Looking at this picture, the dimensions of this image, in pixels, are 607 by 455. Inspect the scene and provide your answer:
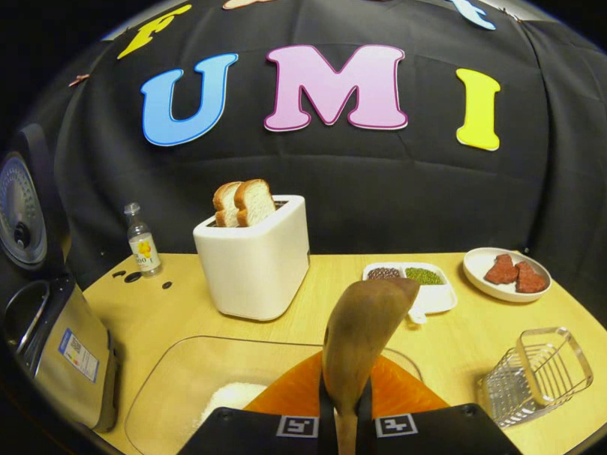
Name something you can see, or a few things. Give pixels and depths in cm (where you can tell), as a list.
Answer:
- wire chopstick holder (537, 376)
- white toaster (251, 264): 29.8 cm
- glass bowl (192, 376)
- wooden spoon (361, 331): 7.1 cm
- small bottle (142, 243): 45.4 cm

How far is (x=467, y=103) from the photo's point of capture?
19.30 inches

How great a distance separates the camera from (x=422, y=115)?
0.521m

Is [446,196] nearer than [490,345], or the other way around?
[490,345]

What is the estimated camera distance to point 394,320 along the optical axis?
0.229 feet

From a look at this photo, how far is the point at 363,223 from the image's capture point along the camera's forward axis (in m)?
0.636

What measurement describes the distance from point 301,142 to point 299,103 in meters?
0.116

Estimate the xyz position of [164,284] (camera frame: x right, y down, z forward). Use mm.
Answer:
(-312, 130, 454)

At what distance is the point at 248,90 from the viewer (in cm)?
50.4

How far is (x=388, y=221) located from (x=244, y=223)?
442 mm

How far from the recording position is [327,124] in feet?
1.774

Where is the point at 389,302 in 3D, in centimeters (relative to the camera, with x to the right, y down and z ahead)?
(2.7, 2.7, 6.9)

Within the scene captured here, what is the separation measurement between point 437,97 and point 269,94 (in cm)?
44.4

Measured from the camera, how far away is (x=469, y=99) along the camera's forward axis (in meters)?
0.484

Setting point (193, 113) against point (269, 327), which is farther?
point (193, 113)

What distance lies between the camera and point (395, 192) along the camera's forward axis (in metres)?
0.602

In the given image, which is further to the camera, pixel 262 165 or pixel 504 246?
pixel 504 246

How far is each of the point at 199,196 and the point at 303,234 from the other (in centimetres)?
34.5
